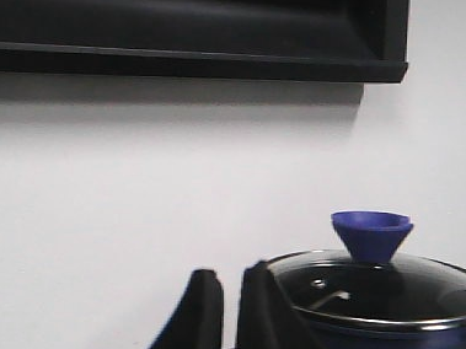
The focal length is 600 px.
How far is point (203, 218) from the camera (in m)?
0.648
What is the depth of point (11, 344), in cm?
56.4
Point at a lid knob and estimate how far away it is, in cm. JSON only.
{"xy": [371, 235], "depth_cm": 42.3}
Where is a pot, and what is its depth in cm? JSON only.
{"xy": [405, 321], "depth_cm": 37.1}
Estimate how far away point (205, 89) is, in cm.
63.9
